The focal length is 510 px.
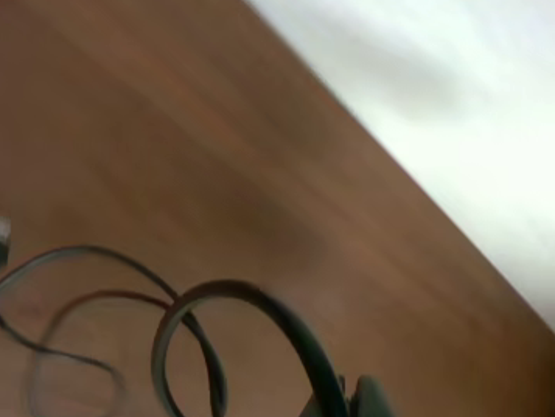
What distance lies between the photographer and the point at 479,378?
2.370 feet

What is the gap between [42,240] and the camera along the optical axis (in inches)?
15.52

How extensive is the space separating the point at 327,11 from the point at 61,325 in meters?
0.35

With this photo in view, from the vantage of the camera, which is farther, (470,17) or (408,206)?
(408,206)

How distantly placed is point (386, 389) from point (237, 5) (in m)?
0.46

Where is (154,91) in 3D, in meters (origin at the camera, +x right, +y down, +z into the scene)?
(-0.101, -0.099, 0.451)

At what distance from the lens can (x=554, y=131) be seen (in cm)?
47.3

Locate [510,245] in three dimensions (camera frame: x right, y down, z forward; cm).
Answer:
(34.0, 5.3, 69.1)

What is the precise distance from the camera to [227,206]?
0.48 metres

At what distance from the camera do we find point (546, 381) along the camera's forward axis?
0.85 m

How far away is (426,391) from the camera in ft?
2.11

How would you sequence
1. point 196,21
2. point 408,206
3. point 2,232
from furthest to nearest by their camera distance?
point 408,206 → point 196,21 → point 2,232

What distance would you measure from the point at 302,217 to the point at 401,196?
0.17 meters

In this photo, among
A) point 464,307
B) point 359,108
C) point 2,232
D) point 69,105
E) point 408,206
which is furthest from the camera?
point 464,307

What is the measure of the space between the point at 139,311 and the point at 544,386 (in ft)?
2.53

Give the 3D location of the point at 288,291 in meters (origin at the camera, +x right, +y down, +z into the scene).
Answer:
(0.013, 0.085, 0.520)

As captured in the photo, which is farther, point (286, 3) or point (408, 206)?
point (408, 206)

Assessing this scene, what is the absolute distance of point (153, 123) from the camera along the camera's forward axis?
44.8cm

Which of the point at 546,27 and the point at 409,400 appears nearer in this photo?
the point at 546,27

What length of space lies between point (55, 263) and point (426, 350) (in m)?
0.46

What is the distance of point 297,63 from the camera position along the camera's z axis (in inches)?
21.45

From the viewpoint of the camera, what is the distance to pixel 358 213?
23.02 inches

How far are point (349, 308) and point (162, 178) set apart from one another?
0.836 feet
